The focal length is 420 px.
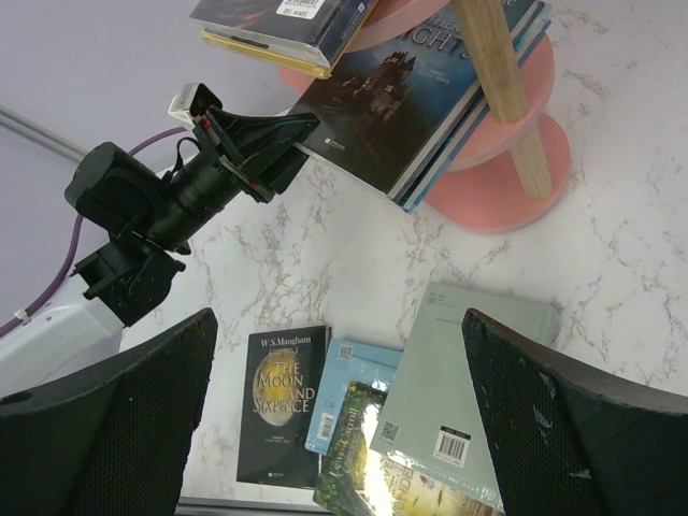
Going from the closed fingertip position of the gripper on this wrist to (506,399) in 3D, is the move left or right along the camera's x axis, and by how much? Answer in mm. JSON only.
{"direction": "right", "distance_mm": 44}

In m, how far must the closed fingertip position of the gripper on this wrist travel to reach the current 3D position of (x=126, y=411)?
0.076

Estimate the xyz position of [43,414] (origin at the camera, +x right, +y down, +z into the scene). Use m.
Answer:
(-0.046, 0.024, 0.064)

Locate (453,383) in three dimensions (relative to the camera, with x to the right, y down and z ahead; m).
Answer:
(0.125, 0.140, 0.471)

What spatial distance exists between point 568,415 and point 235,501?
26.16 inches

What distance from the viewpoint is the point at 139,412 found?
0.305 feet

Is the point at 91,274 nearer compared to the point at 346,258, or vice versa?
the point at 91,274

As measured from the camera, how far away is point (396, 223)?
2.065 ft

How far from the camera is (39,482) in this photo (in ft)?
0.208

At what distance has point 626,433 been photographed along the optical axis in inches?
2.45

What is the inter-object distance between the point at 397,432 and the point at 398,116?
13.31 inches

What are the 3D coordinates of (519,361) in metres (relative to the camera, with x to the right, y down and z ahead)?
(0.042, 0.024, 0.099)

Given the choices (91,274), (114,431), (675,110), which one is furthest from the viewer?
(675,110)

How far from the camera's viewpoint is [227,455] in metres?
0.654

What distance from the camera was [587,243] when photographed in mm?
484

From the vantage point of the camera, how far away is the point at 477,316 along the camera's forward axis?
0.133 meters

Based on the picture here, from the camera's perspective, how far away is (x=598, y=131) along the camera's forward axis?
518 millimetres

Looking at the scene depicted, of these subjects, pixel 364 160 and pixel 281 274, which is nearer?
pixel 364 160

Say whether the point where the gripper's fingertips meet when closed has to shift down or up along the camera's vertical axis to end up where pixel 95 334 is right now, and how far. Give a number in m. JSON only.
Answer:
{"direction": "down", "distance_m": 0.054}

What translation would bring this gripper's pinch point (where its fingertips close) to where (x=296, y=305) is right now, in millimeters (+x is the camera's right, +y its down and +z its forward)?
(-72, 55, 529)

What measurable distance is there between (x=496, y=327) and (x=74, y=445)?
0.339 ft

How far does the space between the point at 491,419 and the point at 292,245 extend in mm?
623

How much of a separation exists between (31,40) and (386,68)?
691 mm

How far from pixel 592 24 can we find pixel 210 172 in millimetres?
550

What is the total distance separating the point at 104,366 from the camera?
3.79 inches

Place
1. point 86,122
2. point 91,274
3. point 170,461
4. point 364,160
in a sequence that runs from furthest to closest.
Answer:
point 86,122 → point 91,274 → point 364,160 → point 170,461
